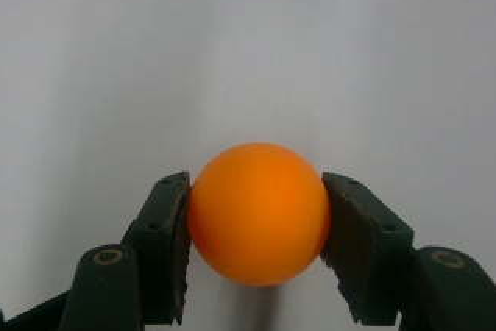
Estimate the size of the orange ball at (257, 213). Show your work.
Actual size ~ 3.4 cm
Edges: (208, 164), (308, 264)
Size in the image = sqrt((308 - 208)**2 + (264 - 164)**2) = 141 px
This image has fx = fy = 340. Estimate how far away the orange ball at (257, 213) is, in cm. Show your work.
Depth = focal length * actual size / size in the image = 340 * 3.4 / 141 = 8.2 cm
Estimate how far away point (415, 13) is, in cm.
15.3
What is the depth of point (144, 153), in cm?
15.6
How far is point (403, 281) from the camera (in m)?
0.069
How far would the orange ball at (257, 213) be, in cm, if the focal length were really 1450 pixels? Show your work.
Depth = focal length * actual size / size in the image = 1450 * 3.4 / 141 = 35.0 cm
